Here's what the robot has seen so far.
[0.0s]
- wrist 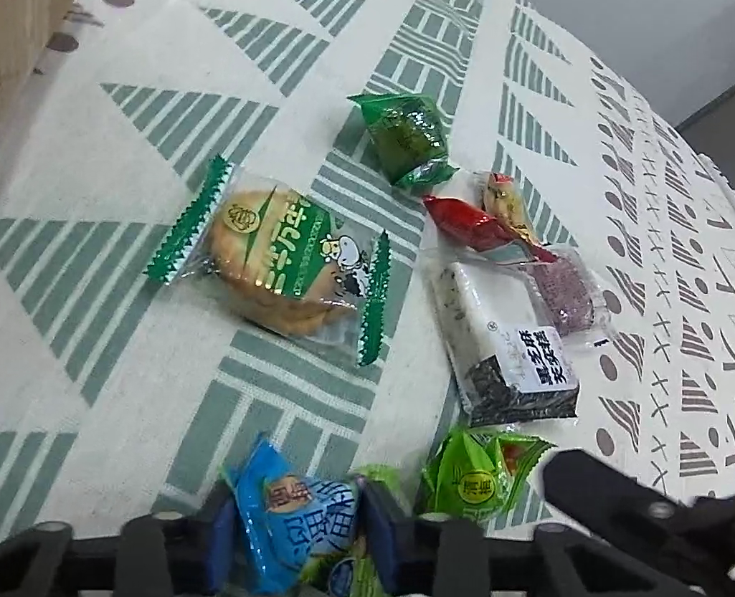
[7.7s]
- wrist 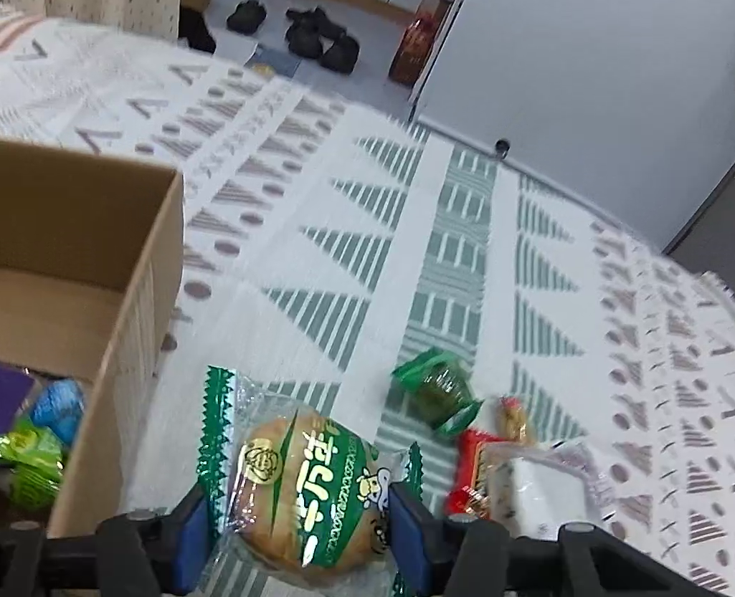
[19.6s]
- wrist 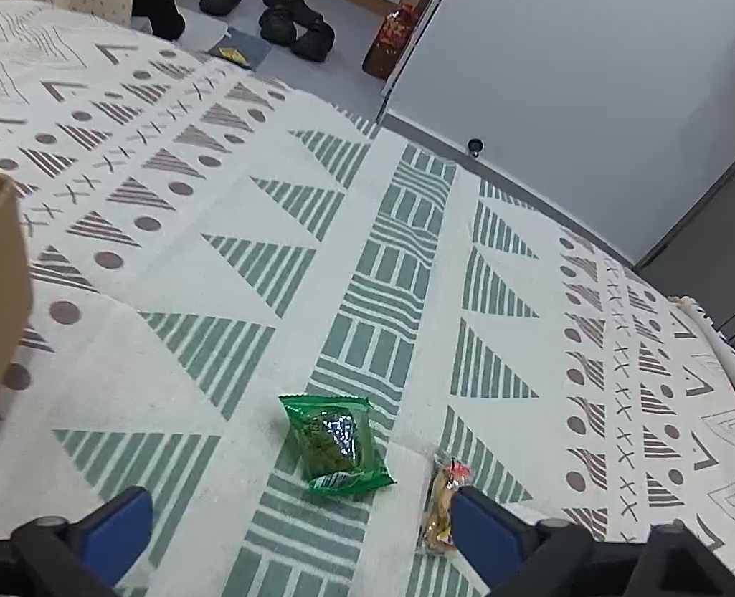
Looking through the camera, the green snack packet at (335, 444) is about 0.240 meters away.
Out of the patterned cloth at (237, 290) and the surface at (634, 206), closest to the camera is the patterned cloth at (237, 290).
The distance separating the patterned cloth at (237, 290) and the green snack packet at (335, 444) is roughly 0.122 meters.
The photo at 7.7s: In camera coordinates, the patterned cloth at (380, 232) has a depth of 0.440 meters.
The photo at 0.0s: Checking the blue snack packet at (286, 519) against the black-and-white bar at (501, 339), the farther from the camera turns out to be the black-and-white bar.
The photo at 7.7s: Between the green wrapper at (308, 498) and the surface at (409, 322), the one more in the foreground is the green wrapper at (308, 498).
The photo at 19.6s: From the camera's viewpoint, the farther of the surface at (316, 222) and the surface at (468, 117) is the surface at (468, 117).
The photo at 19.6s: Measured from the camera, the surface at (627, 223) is 1.516 meters away.
